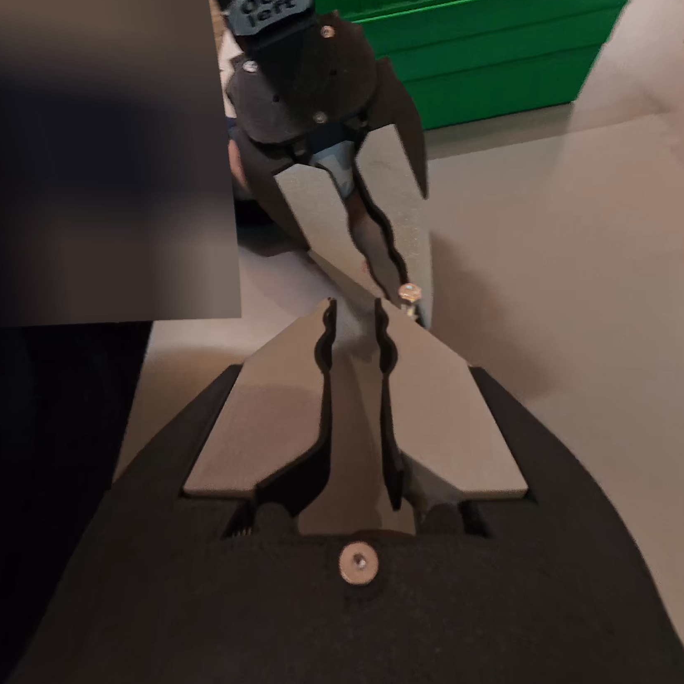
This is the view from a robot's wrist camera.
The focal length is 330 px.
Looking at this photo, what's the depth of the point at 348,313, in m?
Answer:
0.247 m
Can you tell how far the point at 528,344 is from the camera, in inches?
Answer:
8.4 in
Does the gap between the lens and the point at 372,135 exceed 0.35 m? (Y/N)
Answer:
N
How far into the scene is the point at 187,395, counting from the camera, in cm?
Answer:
23.3 cm
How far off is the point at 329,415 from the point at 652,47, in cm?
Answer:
59.5 cm
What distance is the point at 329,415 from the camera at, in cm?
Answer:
8.1 cm
